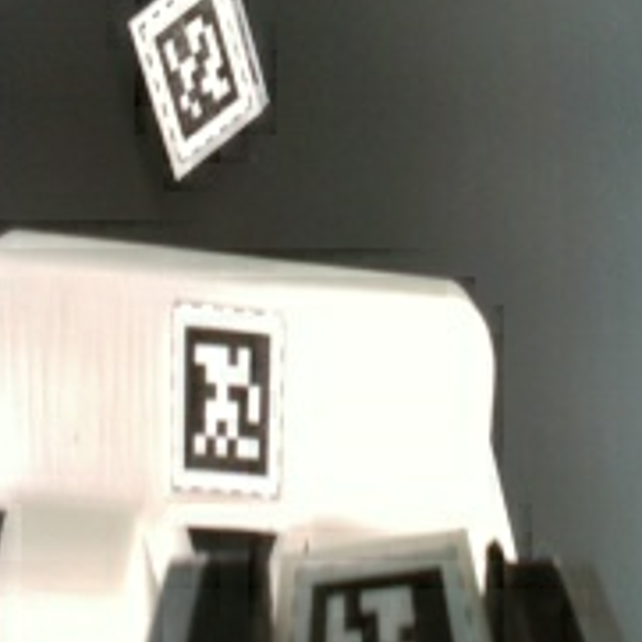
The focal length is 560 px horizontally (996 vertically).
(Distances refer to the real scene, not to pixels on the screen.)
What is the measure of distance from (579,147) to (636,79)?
25 millimetres

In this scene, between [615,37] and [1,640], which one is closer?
[1,640]

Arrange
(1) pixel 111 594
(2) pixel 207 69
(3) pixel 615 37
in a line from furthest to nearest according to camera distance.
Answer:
(3) pixel 615 37
(2) pixel 207 69
(1) pixel 111 594

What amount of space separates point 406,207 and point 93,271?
12.2 cm

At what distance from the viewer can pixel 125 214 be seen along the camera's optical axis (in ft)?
0.709

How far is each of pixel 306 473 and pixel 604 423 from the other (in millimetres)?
153

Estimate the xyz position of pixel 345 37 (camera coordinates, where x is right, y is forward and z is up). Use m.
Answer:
(0.009, 0.207, 0.059)

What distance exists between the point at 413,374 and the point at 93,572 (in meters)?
0.079

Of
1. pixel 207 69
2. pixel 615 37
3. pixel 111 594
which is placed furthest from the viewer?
pixel 615 37

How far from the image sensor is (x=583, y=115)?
21.2 cm

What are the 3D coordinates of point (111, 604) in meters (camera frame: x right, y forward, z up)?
(-0.048, 0.131, -0.037)

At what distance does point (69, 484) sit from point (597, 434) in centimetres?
19.9

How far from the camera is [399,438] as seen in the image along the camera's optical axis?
0.135m

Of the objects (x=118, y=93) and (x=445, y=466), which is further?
(x=118, y=93)

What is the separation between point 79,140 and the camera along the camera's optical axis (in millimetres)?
212

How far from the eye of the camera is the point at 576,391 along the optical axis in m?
0.228

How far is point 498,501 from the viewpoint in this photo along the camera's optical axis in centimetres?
21.1

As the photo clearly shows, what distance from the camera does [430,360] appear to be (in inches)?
5.22

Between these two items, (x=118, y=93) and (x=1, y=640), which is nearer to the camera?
(x=1, y=640)

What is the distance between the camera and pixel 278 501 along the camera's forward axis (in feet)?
0.452

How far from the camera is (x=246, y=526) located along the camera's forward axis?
13.8cm

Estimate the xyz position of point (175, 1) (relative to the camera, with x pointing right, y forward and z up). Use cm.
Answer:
(-4.6, 17.8, 5.7)

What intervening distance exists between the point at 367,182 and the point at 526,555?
0.114 m
